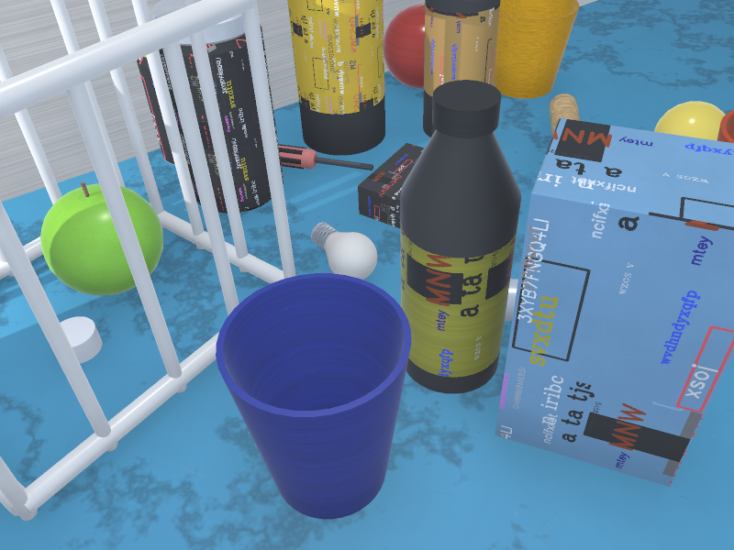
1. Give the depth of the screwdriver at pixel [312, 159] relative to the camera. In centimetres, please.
I'd say 56.1 centimeters.
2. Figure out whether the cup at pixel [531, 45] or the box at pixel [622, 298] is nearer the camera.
The box sits closer.
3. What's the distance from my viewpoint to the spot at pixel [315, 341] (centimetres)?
I'd say 33.8 centimeters.
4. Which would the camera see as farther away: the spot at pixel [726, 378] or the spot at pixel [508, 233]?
The spot at pixel [726, 378] lies farther out.
